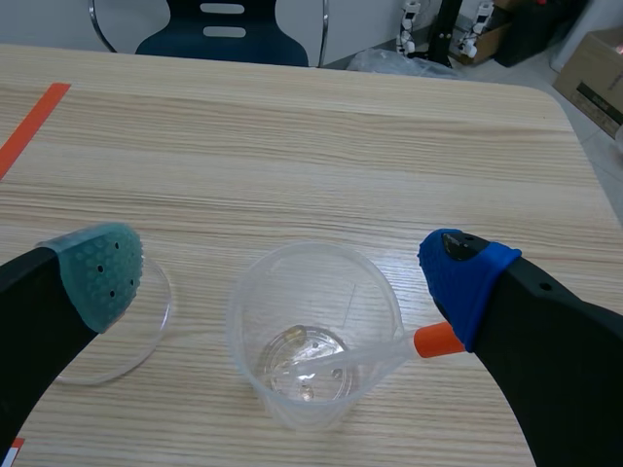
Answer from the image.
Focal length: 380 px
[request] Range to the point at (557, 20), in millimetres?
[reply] 1777 mm, roughly.
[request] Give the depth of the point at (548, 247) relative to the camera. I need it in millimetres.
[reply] About 310 mm from the camera.
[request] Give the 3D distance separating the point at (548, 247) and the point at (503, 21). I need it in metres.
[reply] Just about 1.819 m.
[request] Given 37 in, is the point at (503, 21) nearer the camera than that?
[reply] No
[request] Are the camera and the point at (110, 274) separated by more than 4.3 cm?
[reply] Yes
